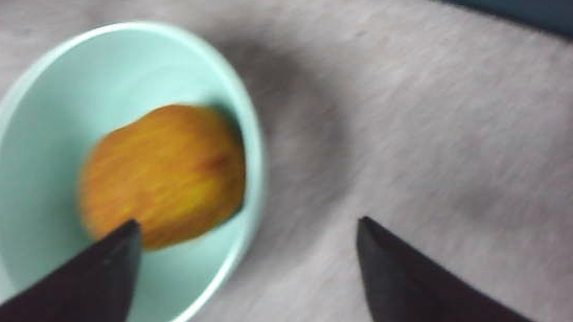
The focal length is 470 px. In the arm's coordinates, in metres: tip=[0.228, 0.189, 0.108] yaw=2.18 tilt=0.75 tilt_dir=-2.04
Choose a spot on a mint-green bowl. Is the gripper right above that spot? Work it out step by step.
Mint-green bowl: pixel (116, 72)
Where the gripper would land: (326, 242)
Gap right in the image: about -0.084 m
Gap up in the image: about 0.073 m
Image right, in the arm's axes = (cos(yaw), sin(yaw)) = (cos(2.18), sin(2.18)) = (-0.572, 0.820)
Image up, in the arm's axes = (-sin(yaw), cos(yaw)) = (-0.820, -0.572)
Move = gap right * image right + gap up * image up = -0.084 * (-0.572, 0.820) + 0.073 * (-0.820, -0.572) = (-0.012, -0.111) m
Target = tip + move = (0.228, 0.189) + (-0.012, -0.111) = (0.216, 0.078) m
Distance to move = sqrt((-0.012)^2 + (-0.111)^2) = 0.112 m
Lined up (within 0.02 m)? 0.112 >= 0.02, so no
